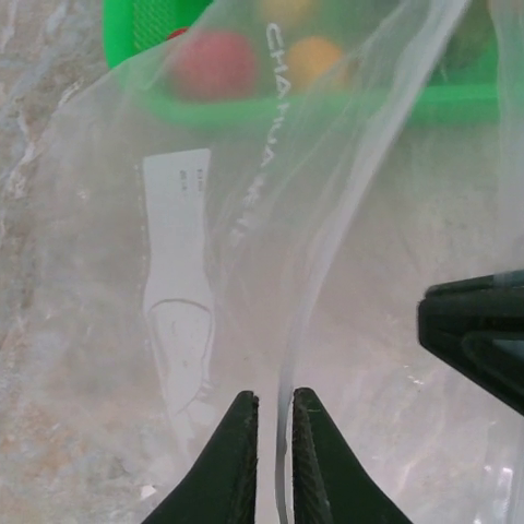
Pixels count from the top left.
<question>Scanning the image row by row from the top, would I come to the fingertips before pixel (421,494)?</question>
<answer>yes</answer>
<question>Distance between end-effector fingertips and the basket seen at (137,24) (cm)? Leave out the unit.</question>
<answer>30.1</answer>
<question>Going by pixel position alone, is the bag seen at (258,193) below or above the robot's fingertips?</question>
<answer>above</answer>
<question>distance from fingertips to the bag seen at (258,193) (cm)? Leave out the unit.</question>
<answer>28.1</answer>
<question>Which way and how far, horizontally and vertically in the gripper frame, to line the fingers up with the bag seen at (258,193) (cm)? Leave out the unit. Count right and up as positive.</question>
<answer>(-1.3, -4.1)</answer>
